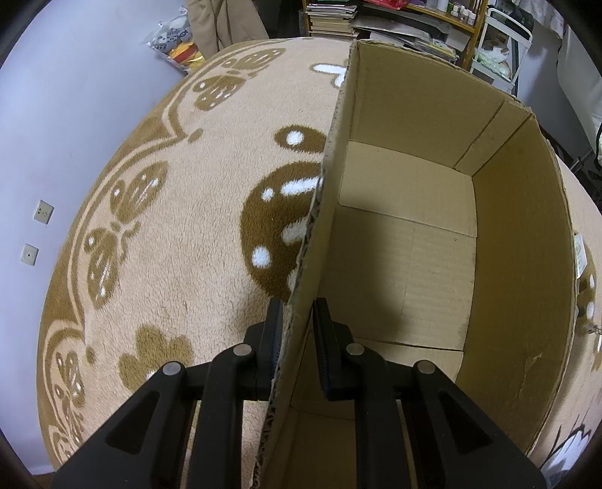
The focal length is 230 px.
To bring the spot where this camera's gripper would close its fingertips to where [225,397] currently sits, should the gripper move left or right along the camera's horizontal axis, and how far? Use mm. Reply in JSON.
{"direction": "left", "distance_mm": 21}

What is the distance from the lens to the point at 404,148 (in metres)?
0.182

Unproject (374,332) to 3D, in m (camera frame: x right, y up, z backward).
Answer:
(0.057, -0.064, -0.156)

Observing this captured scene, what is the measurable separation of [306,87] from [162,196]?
212 mm

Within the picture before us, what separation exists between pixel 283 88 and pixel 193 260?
22.8 centimetres

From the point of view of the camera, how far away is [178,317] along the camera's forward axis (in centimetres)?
17.6

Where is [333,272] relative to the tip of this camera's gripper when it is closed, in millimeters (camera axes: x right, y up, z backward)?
(27, 15, -40)

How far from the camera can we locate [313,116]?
217mm

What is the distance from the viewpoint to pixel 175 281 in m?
0.185

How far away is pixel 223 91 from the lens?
0.265 meters

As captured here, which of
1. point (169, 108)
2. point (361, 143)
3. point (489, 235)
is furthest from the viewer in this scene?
point (169, 108)

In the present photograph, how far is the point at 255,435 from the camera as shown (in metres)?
0.142

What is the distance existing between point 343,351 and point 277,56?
1.319ft

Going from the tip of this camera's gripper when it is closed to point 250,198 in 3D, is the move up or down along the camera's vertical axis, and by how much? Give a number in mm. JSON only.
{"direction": "up", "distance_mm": 75}

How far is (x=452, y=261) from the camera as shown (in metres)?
0.162

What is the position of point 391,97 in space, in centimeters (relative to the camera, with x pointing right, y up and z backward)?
(6.8, 10.7, -13.2)

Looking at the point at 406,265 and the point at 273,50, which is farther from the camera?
the point at 273,50

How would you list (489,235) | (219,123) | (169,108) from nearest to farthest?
(489,235) → (219,123) → (169,108)

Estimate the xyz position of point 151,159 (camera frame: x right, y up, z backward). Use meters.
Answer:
(-0.188, 0.111, -0.243)

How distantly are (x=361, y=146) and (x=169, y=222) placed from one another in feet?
0.646

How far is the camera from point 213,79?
0.945 ft

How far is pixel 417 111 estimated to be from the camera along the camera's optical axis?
0.136 metres

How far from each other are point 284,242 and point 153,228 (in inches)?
5.52

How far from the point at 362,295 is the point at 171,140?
285mm

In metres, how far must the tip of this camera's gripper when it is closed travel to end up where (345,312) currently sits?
0.050

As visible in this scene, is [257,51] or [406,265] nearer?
[406,265]

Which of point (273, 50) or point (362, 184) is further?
point (273, 50)
